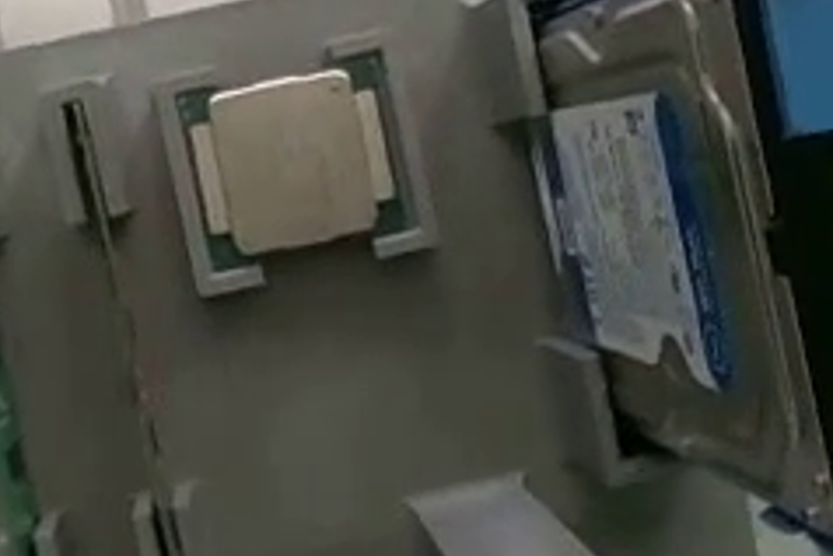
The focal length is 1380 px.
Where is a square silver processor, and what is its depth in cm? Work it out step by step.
Location: (295, 169)
Edge pixels: (202, 180), (380, 145)
Size in pixels = sqrt((380 - 202)**2 + (180 - 145)**2) = 181 px
Real size ~ 4.7 cm
Depth = focal length * real size / size in pixels = 1380 * 4.7 / 181 = 35.8 cm
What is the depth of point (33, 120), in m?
0.370
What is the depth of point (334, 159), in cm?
35.8
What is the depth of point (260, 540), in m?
0.371
